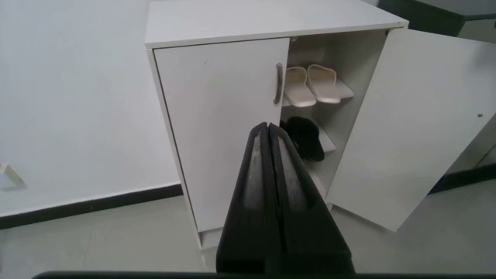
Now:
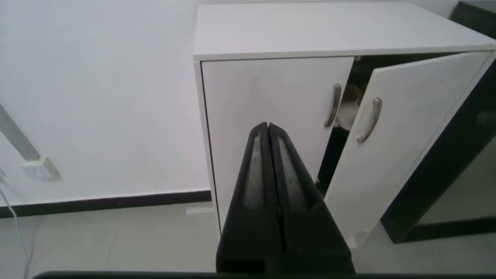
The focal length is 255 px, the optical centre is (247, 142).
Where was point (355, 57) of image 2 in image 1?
[290, 38]
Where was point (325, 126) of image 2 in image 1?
[275, 103]
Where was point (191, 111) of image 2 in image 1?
[155, 105]
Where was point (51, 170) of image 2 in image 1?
[14, 179]
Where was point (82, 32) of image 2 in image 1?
[34, 33]
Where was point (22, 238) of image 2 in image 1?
out of view
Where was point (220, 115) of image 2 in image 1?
[177, 98]
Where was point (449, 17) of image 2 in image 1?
[376, 4]
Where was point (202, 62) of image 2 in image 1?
[154, 49]
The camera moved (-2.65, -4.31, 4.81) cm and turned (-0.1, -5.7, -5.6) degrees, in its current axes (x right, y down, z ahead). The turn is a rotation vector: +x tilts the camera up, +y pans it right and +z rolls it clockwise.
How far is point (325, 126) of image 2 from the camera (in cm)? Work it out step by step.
Same point in image 1: (275, 103)
Lens distortion: small
Without the rotation = (275, 103) rotated by (0.1, 5.7, 5.6) degrees = (305, 106)
Disparity in x = 305 - 325 = -20 px
Pixels from centre = 305 - 247 = 58 px
Depth = (focal length * move right - pixels from centre * move ahead) / disparity = (255 * (-2.65) - 58 * 4.81) / (-20) = (-675.75 - 278.98) / (-20) = -954.73 / (-20) = 47.7 cm
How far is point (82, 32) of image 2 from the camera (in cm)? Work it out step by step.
Same point in image 1: (34, 33)
Lens distortion: small
Without the rotation = (34, 33) rotated by (0.1, 5.7, 5.6) degrees = (84, 23)
Disparity in y = 23 - 32 = -9 px, too small to triangulate
Estimated depth ~ 55.7 cm
